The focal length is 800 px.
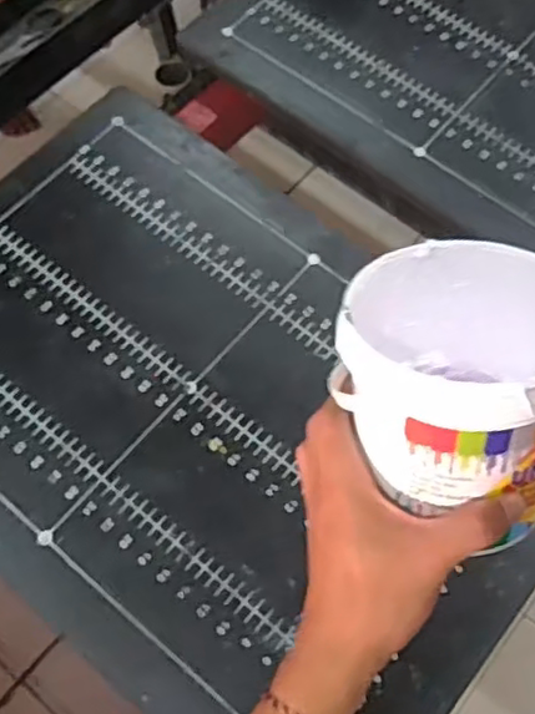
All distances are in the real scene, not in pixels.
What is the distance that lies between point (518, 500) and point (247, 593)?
0.901 feet

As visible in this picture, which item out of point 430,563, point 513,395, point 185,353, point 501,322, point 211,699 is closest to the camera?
point 513,395

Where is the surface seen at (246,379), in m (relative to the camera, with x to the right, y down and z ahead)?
(-0.016, 0.019, 0.665)

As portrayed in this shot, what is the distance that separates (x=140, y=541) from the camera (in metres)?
0.618

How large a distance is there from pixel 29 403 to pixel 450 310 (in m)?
0.381

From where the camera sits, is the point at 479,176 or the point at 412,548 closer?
the point at 412,548

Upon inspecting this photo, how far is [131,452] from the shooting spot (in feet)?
2.131

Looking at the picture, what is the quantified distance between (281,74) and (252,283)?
0.243m

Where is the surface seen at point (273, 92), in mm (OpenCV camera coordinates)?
(8, -263, 796)

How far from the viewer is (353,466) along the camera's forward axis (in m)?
0.403

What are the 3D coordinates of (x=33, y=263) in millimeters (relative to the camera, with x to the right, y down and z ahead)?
(-203, -82, 731)

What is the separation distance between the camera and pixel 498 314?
0.429m

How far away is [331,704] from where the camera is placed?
1.216ft

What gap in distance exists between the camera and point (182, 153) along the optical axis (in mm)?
766

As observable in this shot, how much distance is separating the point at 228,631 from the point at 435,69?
0.563 meters

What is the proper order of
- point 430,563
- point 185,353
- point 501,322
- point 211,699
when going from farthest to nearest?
point 185,353 → point 211,699 → point 501,322 → point 430,563

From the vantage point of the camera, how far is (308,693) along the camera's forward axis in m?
0.371

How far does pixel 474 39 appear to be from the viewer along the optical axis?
31.16 inches

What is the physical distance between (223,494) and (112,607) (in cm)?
11.4

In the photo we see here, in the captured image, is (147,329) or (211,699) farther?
(147,329)

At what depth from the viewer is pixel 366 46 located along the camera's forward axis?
2.644 feet

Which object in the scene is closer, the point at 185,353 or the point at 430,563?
the point at 430,563

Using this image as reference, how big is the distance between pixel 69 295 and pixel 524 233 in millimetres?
410
